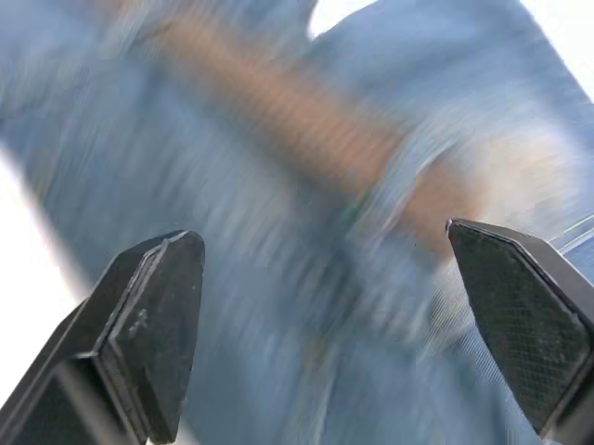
farthest of the surface at (297, 35) and the surface at (266, 244) - The surface at (297, 35).
farthest of the surface at (68, 232) and the surface at (118, 294) - The surface at (68, 232).
range the surface at (402, 104) to the surface at (118, 294) - 0.159 m.
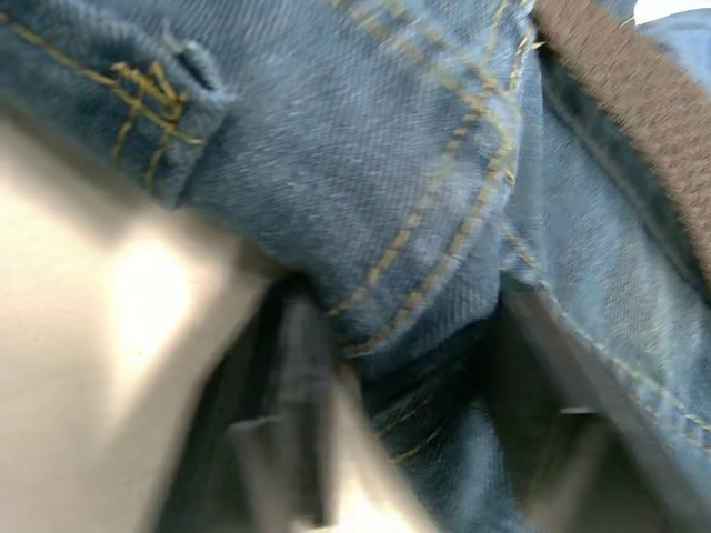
farthest of the surface at (671, 428) and the surface at (29, 415) - The surface at (671, 428).
farthest of the surface at (653, 344) and the surface at (73, 221) - The surface at (653, 344).
range the surface at (610, 204) to the surface at (29, 415) - 0.137 m.
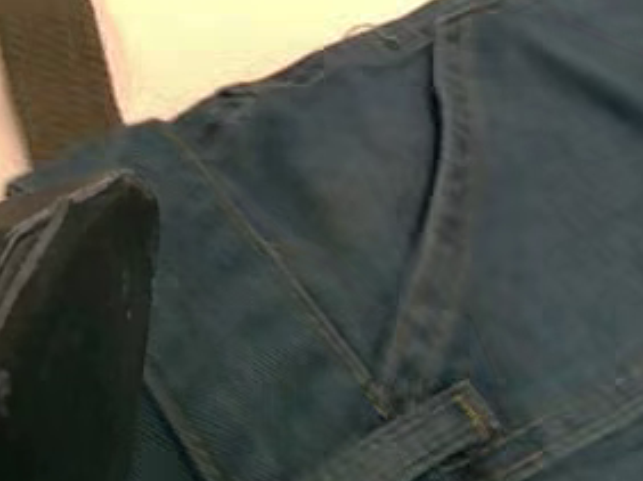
farthest of the surface at (416, 181) and the surface at (377, 425) - The surface at (416, 181).
farthest of the surface at (46, 1) and the surface at (158, 452) - The surface at (46, 1).
range the surface at (347, 377) to the surface at (46, 1) - 0.173 m.
